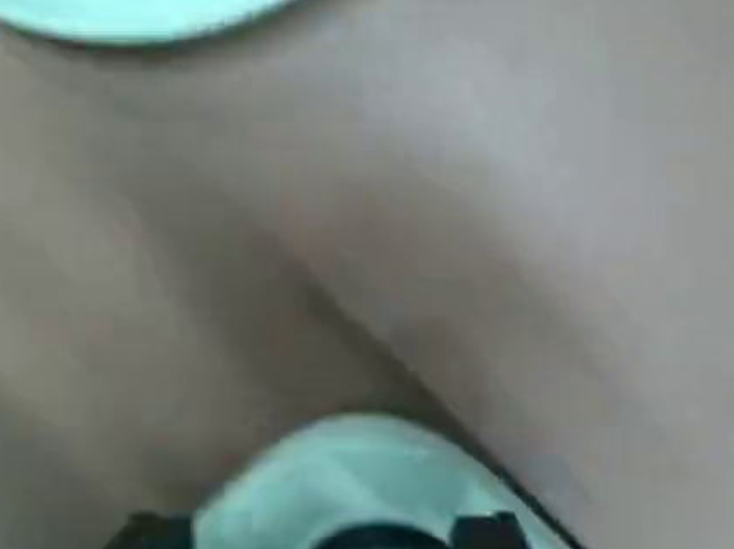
The camera is separated from pixel (x=275, y=292) by 21.9 centimeters.
From the viewpoint of this photo, pixel (x=550, y=102) is 20.6 centimeters away.
Looking through the camera, pixel (x=377, y=33) is about 20.6 centimeters away.
The straight-line distance between pixel (x=73, y=9) and pixel (x=624, y=111) is 16.2 centimeters.
The depth of pixel (x=624, y=111) is 20.6 centimeters.
Pixel (x=68, y=173) has a depth from the camera of 21.7 centimeters.
